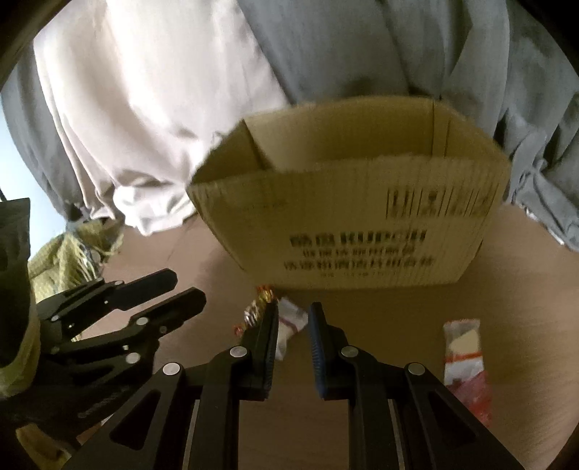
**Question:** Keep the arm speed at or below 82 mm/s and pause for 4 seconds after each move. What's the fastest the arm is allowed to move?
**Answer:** 82 mm/s

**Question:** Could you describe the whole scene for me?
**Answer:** An open cardboard box with printed text sits on a brown wooden surface, with a few small colourful items lying in front of it. Grey and white fabric hangs behind, and a patterned yellowish cloth is at the left. Black gripper parts reach in from the bottom and left.

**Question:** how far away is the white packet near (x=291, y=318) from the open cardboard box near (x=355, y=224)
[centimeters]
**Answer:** Straight line: 11.8 cm.

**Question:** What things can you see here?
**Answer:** Cardboard box, small colourful items, grey and white fabric, patterned cloth, black gripper

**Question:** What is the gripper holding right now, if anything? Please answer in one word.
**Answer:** Nothing

